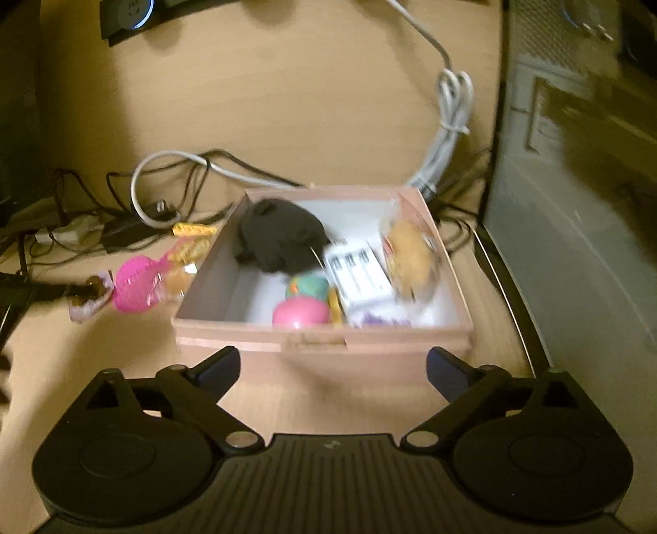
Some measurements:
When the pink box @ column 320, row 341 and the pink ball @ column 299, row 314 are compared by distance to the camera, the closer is the pink box.
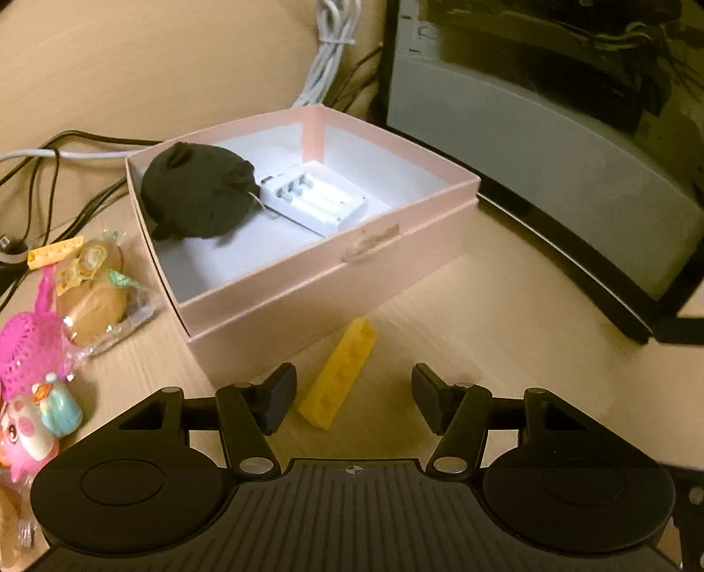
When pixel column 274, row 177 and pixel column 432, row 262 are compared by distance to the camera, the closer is pixel column 432, row 262.
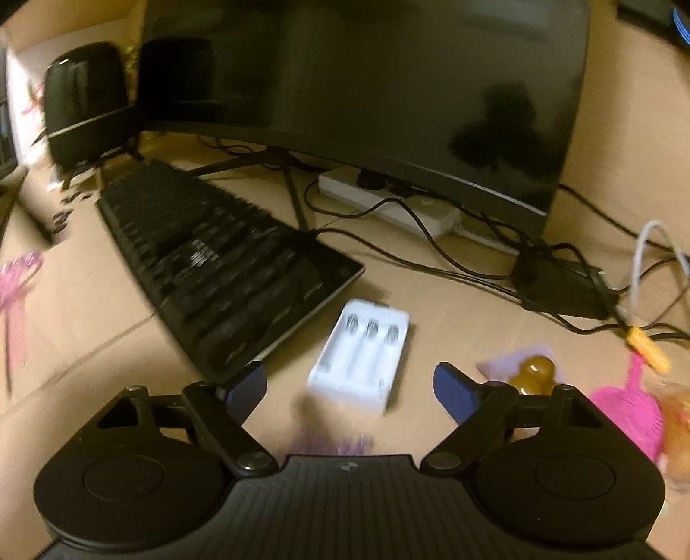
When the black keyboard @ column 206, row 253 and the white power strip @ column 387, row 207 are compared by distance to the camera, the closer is the black keyboard.
